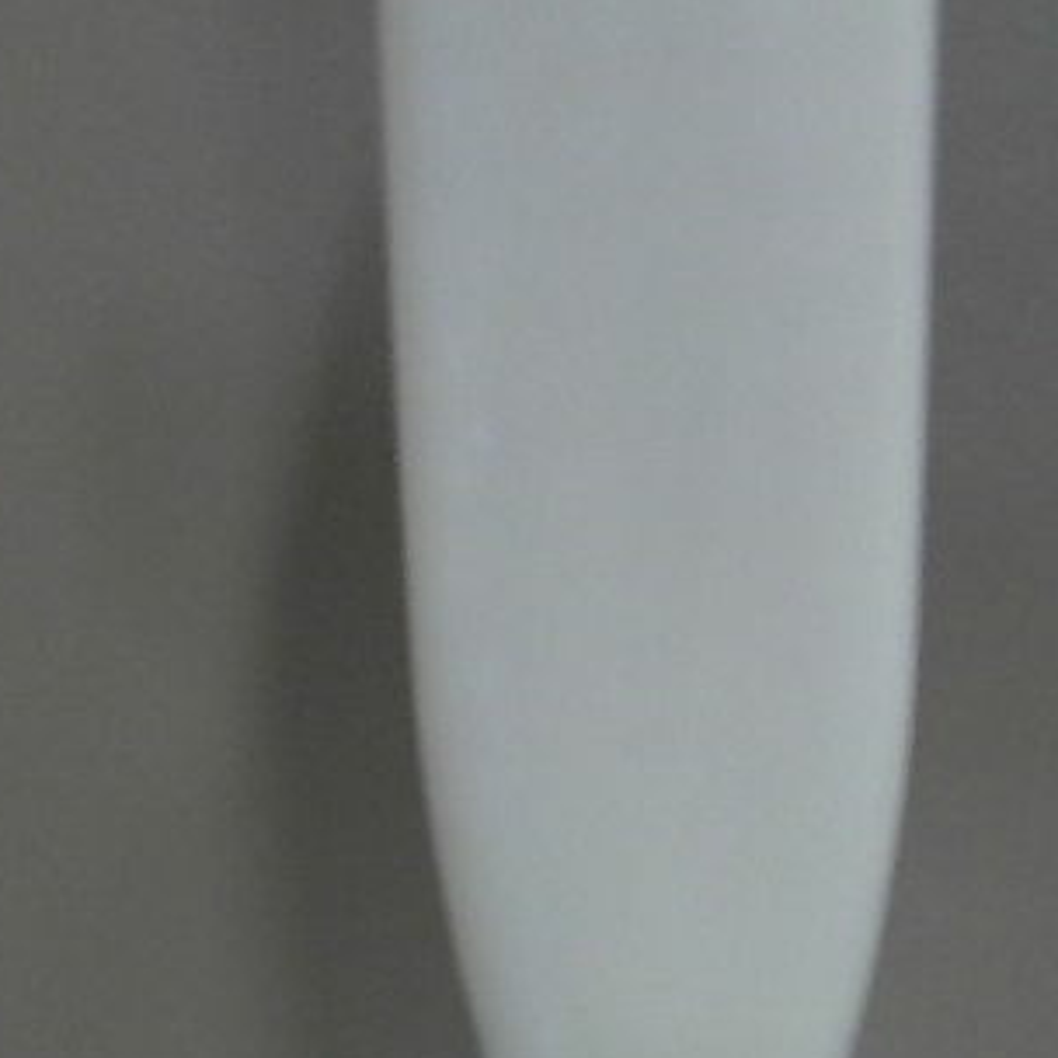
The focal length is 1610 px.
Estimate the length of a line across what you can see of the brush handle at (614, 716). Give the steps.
Real size ≈ 4.4 cm
Edge pixels: (422, 716), (906, 716)
Size in the image = 906 - 422 = 484 px
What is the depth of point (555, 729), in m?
0.141
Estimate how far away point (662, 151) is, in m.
0.133
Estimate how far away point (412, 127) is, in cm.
13.9
